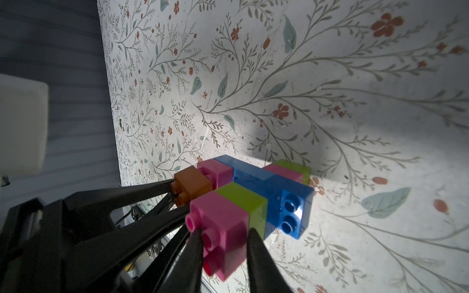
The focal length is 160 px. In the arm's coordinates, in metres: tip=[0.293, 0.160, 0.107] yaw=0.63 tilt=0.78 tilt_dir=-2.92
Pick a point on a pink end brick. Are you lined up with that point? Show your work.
Pink end brick: at (222, 220)
Where the gripper would land if lowered vertically: (228, 237)
Gap right in the picture ~ 0.001 m
Gap up in the picture ~ 0.014 m
Picture right, in the arm's axes = (cos(yaw), sin(yaw)) = (cos(0.63), sin(0.63)) = (0.808, 0.589)
Picture up, in the arm's axes = (-sin(yaw), cos(yaw)) = (-0.589, 0.808)
Move = gap right * picture right + gap up * picture up = 0.001 * (0.808, 0.589) + 0.014 * (-0.589, 0.808) = (-0.007, 0.012) m
Goal = tip + move = (0.293, 0.160) + (-0.007, 0.012) = (0.286, 0.172) m
Distance to move = sqrt((-0.007)**2 + 0.012**2) = 0.014 m
Lined up (within 0.02 m)? 0.014 < 0.02, so yes
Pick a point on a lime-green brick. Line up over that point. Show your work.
Lime-green brick: at (295, 167)
Where the gripper would land if lowered vertically: (228, 237)
Gap right in the picture ~ 0.002 m
Gap up in the picture ~ 0.017 m
Picture right, in the arm's axes = (cos(yaw), sin(yaw)) = (cos(0.63), sin(0.63)) = (0.808, 0.589)
Picture up, in the arm's axes = (-sin(yaw), cos(yaw)) = (-0.589, 0.808)
Move = gap right * picture right + gap up * picture up = 0.002 * (0.808, 0.589) + 0.017 * (-0.589, 0.808) = (-0.008, 0.015) m
Goal = tip + move = (0.293, 0.160) + (-0.008, 0.015) = (0.285, 0.175) m
Distance to move = sqrt((-0.008)**2 + 0.015**2) = 0.017 m
Lined up before moving (within 0.02 m)? 0.017 < 0.02, so yes
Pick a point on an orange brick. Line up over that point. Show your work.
Orange brick: at (191, 185)
Where the gripper would land if lowered vertically: (228, 237)
Gap right in the picture ~ -0.049 m
Gap up in the picture ~ 0.013 m
Picture right, in the arm's axes = (cos(yaw), sin(yaw)) = (cos(0.63), sin(0.63)) = (0.808, 0.589)
Picture up, in the arm's axes = (-sin(yaw), cos(yaw)) = (-0.589, 0.808)
Move = gap right * picture right + gap up * picture up = -0.049 * (0.808, 0.589) + 0.013 * (-0.589, 0.808) = (-0.047, -0.018) m
Goal = tip + move = (0.293, 0.160) + (-0.047, -0.018) = (0.246, 0.142) m
Distance to move = sqrt((-0.047)**2 + (-0.018)**2) = 0.050 m
Lined up before moving (within 0.02 m)? 0.050 >= 0.02, so no
